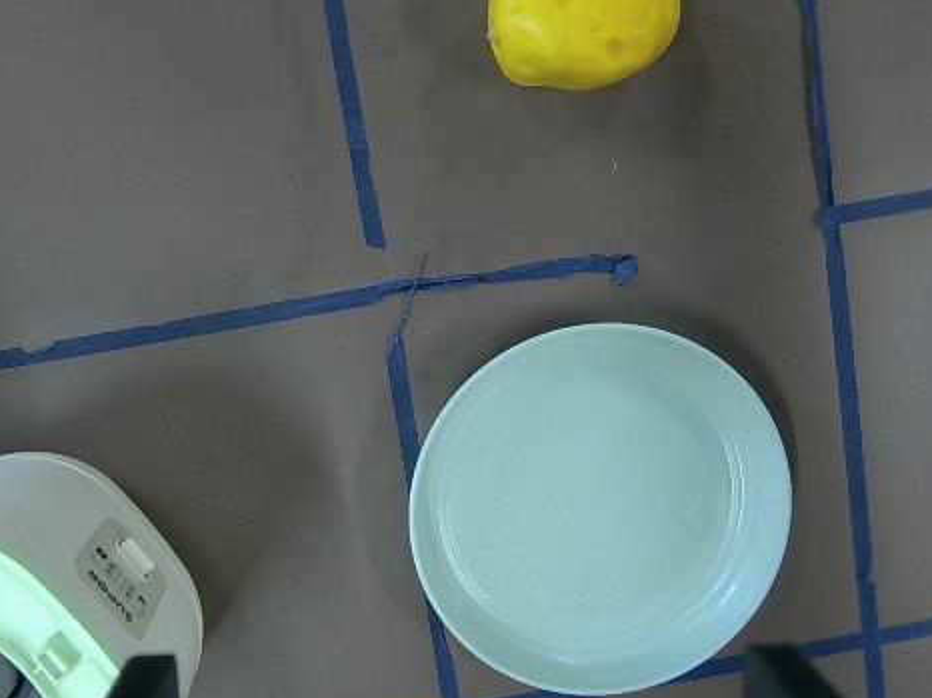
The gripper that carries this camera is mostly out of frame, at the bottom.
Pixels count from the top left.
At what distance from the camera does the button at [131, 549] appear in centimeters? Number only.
41.7
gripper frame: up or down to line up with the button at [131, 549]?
down
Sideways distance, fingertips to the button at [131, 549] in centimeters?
left: 12.7
